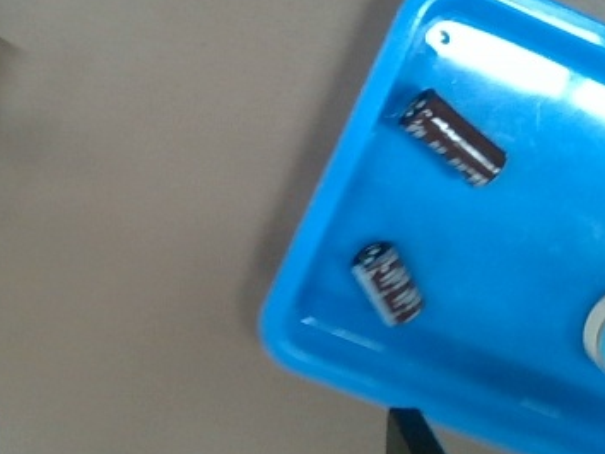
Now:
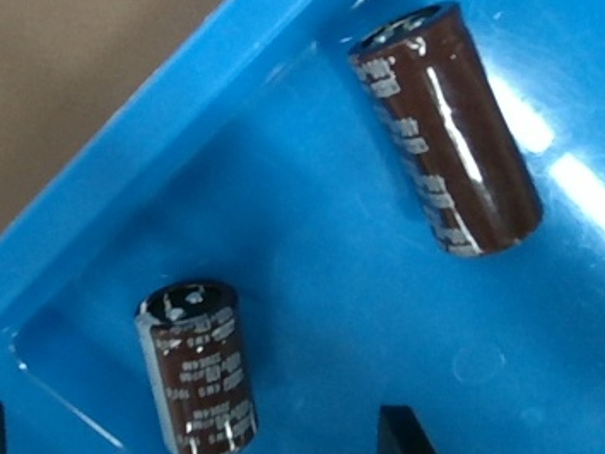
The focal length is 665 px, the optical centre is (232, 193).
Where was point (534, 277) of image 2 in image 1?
[522, 183]
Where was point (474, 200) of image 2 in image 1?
[475, 163]
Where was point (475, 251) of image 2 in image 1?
[483, 183]
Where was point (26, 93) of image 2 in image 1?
[268, 192]
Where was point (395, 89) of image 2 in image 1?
[424, 133]
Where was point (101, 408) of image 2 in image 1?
[347, 325]
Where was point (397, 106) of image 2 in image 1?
[427, 138]
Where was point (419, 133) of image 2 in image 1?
[441, 145]
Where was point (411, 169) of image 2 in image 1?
[443, 160]
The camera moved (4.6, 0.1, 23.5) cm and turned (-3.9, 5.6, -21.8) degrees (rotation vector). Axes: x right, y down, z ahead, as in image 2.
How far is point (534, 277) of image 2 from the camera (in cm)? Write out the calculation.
Same point in image 1: (522, 183)
Lens distortion: small
Corrected for the turn = (522, 183) rotated by (3.9, -5.6, 21.8) degrees = (441, 232)
Shift in x = 441 - 534 = -93 px
Pixels from centre = 441 - 232 = 209 px
Depth = (focal length · move right - pixels from centre · move ahead) / shift = (665 · 4.6 - 209 · 23.5) / (-93) = (3059 - 4911.5) / (-93) = -1852.5 / (-93) = 19.9 cm
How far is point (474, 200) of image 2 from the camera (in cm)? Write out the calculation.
Same point in image 1: (475, 163)
Lens distortion: small
Corrected for the turn = (475, 163) rotated by (3.9, -5.6, 21.8) degrees = (408, 198)
Shift in x = 408 - 474 = -66 px
Pixels from centre = 408 - 232 = 176 px
Depth = (focal length · move right - pixels from centre · move ahead) / shift = (665 · 4.6 - 176 · 23.5) / (-66) = (3059 - 4136) / (-66) = -1077 / (-66) = 16.3 cm
